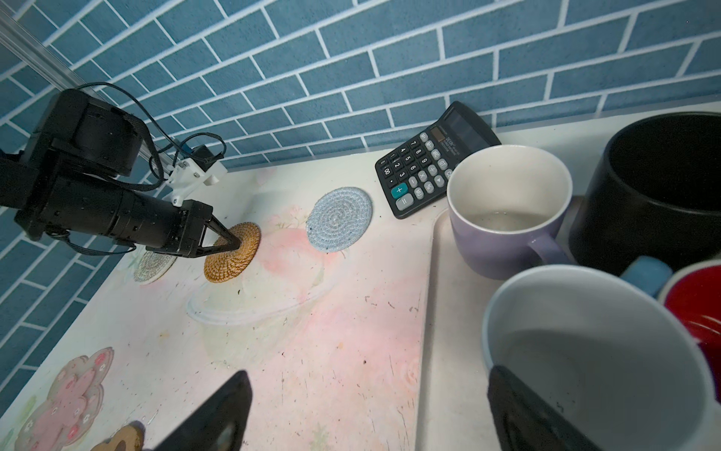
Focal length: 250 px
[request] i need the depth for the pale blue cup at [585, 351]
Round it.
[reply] 17 centimeters
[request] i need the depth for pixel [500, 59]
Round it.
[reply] 32 centimeters
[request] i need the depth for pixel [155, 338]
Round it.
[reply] 39 centimeters
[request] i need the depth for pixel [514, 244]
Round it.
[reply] 19 centimeters
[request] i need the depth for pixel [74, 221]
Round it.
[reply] 25 centimeters
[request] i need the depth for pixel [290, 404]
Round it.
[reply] 26 centimeters
